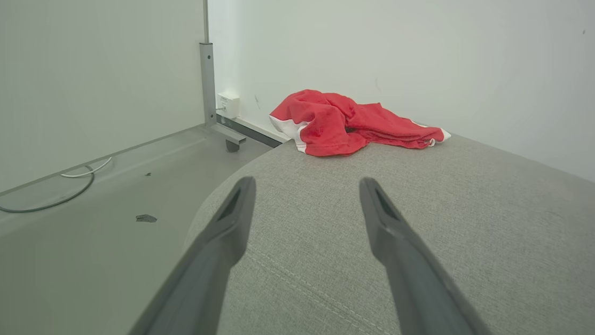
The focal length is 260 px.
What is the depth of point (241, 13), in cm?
92.0
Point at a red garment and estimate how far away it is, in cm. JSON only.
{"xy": [331, 125], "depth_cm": 38.7}
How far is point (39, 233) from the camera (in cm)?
58.0
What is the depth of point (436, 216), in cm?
29.0
